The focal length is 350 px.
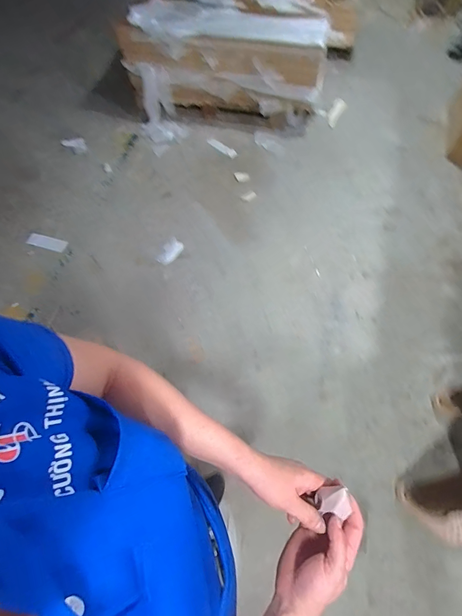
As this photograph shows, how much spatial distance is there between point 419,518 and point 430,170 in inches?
68.93

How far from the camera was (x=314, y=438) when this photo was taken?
1323 mm

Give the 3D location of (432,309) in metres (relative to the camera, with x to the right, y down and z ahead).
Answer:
(0.930, 0.008, 1.607)

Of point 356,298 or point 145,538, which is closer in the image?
point 145,538

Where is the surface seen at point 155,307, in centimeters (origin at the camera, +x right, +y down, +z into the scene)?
(-34.4, -0.3, 159.1)

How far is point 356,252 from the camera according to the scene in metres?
1.781

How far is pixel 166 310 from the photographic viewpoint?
1.579 metres

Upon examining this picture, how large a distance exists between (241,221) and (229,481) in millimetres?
1282

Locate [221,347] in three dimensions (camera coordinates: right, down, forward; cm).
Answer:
(-4.2, 17.2, 151.5)

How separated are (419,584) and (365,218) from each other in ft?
5.080

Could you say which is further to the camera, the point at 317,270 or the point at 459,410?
the point at 317,270

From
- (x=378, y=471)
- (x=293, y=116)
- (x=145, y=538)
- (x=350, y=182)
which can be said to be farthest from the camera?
(x=293, y=116)

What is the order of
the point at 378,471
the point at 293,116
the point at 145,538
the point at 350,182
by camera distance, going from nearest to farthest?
the point at 145,538, the point at 378,471, the point at 350,182, the point at 293,116

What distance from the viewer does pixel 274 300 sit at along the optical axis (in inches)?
61.97

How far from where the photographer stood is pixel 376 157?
78.94 inches

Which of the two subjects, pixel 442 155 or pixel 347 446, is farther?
pixel 442 155

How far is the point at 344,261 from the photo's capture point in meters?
1.748

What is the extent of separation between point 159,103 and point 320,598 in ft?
8.078

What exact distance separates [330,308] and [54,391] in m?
1.474

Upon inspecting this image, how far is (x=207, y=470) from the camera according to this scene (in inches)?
48.61

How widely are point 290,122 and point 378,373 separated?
1.586 m

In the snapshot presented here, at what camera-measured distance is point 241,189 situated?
1.958 meters

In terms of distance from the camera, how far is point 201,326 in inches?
61.04
